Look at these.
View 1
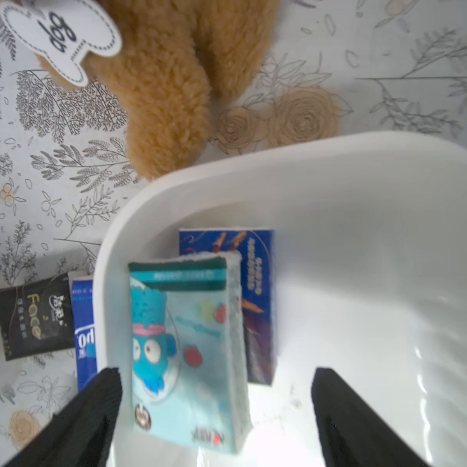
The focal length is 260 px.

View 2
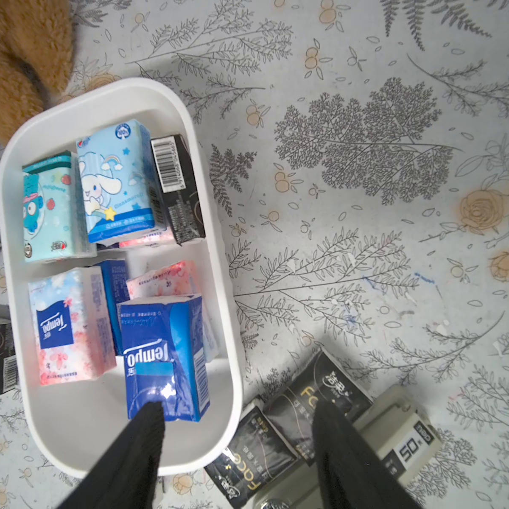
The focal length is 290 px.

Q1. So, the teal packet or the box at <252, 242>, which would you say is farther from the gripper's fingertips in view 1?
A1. The box

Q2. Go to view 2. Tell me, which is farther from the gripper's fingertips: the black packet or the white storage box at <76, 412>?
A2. The white storage box

